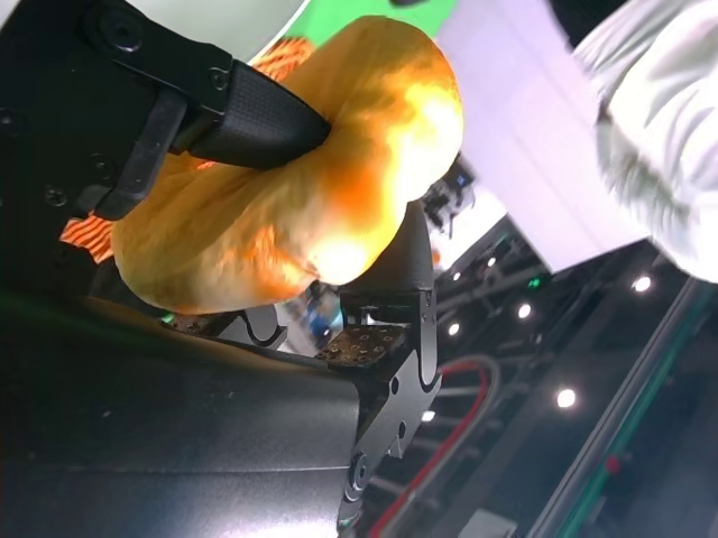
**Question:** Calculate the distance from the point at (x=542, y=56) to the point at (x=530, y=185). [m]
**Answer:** 0.67 metres.

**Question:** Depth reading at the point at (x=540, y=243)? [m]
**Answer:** 2.52 metres.

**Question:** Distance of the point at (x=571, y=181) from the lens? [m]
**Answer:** 2.11 metres.

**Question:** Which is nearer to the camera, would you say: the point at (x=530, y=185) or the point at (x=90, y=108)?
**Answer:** The point at (x=90, y=108).

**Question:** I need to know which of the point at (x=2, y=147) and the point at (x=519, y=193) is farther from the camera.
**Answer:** The point at (x=519, y=193).

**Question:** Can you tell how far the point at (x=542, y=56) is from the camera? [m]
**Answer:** 1.83 metres.

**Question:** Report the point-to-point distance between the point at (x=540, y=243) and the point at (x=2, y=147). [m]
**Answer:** 2.69 metres.

